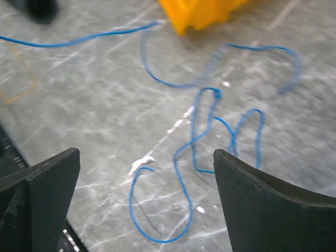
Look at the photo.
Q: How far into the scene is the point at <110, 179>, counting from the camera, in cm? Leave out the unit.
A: 27.6
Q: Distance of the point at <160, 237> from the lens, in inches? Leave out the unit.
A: 9.9
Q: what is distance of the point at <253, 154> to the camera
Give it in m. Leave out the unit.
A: 0.247
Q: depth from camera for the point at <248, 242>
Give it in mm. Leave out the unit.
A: 95
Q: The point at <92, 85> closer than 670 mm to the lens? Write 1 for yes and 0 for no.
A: 1
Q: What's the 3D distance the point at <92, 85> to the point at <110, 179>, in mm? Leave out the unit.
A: 128
